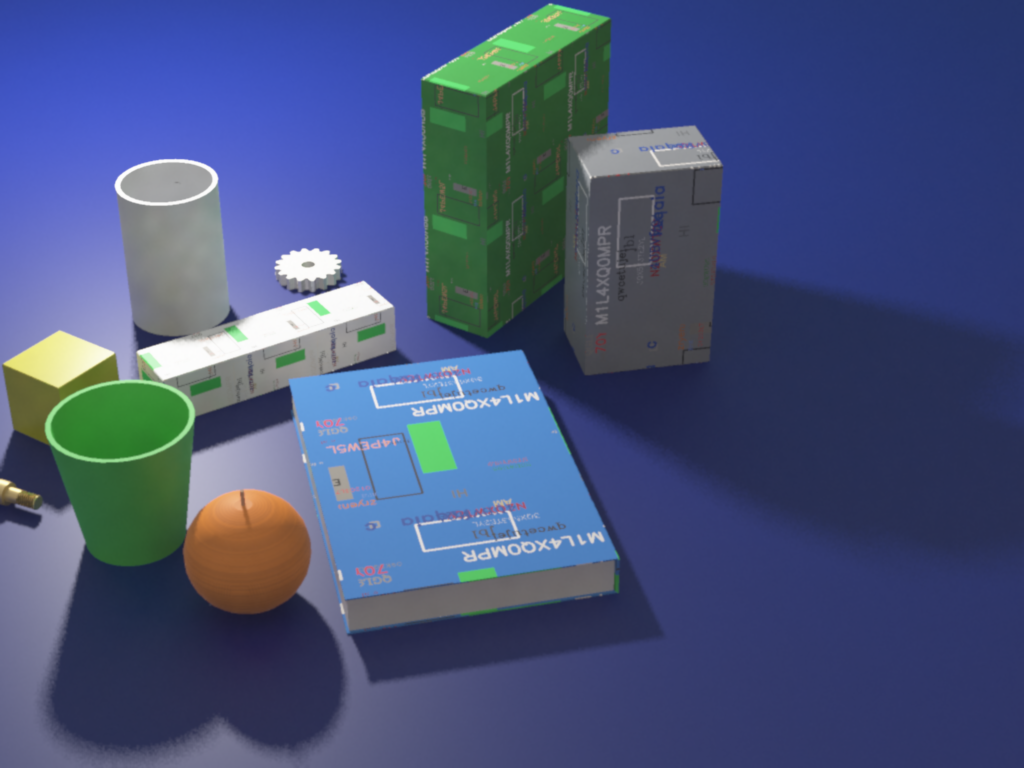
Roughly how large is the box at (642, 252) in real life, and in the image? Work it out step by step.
True size ~ 17.1 cm
Edge pixels: (640, 368), (645, 130)
Size in the image = sqrt((645 - 640)**2 + (368 - 130)**2) = 238 px
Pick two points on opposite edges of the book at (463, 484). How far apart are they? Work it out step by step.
True size ~ 16.9 cm
Edge pixels: (315, 507), (576, 467)
Size in the image = sqrt((576 - 315)**2 + (507 - 467)**2) = 264 px
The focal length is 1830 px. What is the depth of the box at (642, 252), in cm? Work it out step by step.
Distance from the camera = focal length * true size / size in the image = 1830 * 17.1 / 238 = 131.5 cm
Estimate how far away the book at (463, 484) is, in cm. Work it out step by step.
Distance from the camera = focal length * true size / size in the image = 1830 * 16.9 / 264 = 117.1 cm
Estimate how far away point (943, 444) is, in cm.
124.6
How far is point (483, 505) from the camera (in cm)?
114.2
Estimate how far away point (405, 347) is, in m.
1.350
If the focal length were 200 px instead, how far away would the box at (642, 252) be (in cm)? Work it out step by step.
Distance from the camera = focal length * true size / size in the image = 200 * 17.1 / 238 = 14.4 cm
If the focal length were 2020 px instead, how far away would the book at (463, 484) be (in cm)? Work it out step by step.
Distance from the camera = focal length * true size / size in the image = 2020 * 16.9 / 264 = 129.3 cm
